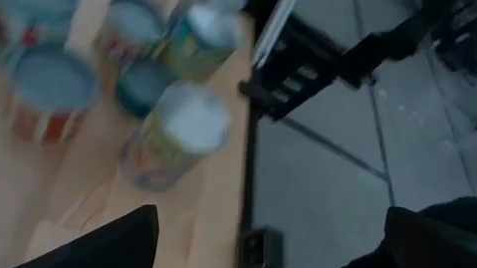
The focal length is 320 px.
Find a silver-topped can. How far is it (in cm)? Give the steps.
Pixel: (129, 38)
Opposite edges: (99, 33), (151, 54)
Size in pixels = sqrt((151 - 99)^2 + (54 - 33)^2) = 56 px
Physical size ≈ 5.7 cm
Distance = focal length * physical size / size in pixels = 320 * 5.7 / 56 = 32.6 cm
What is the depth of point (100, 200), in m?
0.295
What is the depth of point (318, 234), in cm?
164.6
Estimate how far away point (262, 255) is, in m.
0.326
